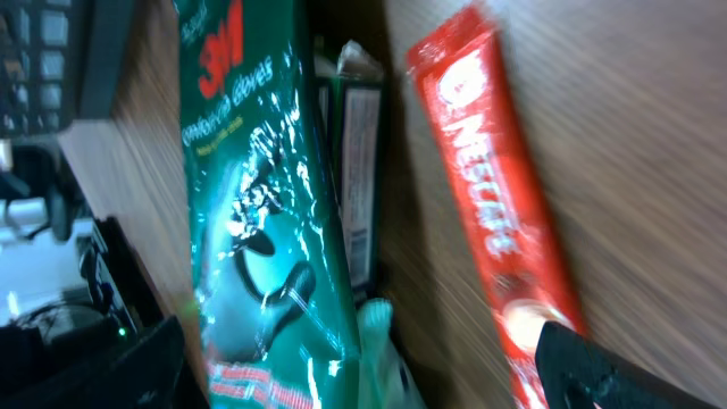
Measure how far the point at [314, 120] and the point at [381, 56] are from each other. Report lengths in mm. Just the number.
47
Has the point at [231, 149] got more than 90 mm of space between it and the camera? Answer yes or no.
yes
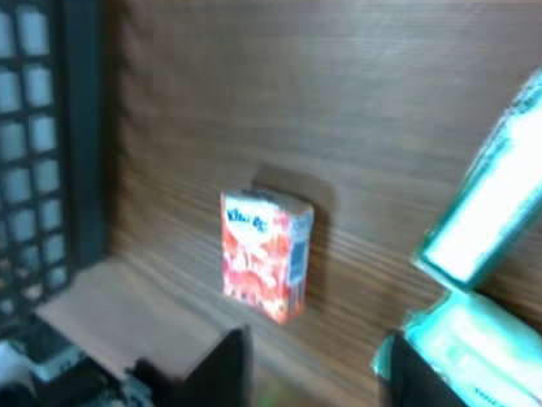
Measure how far the point at [541, 328] and the point at [154, 332] are from each other. Report lengths in mm. Just the number.
349
Has the point at [142, 273] got more than 620 mm of space between it and the camera? Answer yes or no.
no
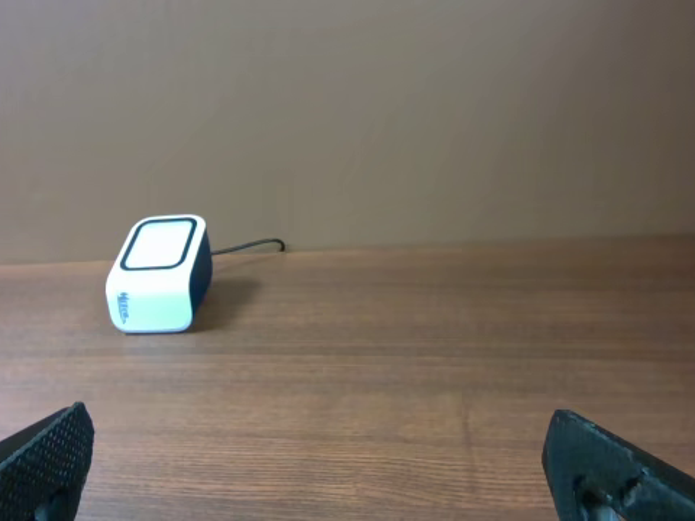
Measure how far the point at [414, 214] and the point at [653, 316] are from each other. Report lengths in mm. Just the number.
280
Has the point at [585, 313] got more than 300 mm of space between it and the camera? Answer yes or no.
yes
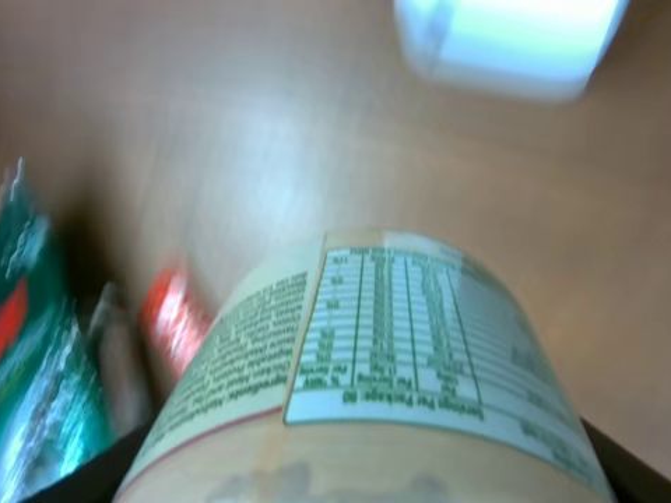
Measure how far the point at [600, 38] and the point at [256, 319] are from each other. Report lengths in mm. Just the number.
176
Has the point at [380, 27] got more than 100 mm of space between it and the camera? Answer yes or no.
yes
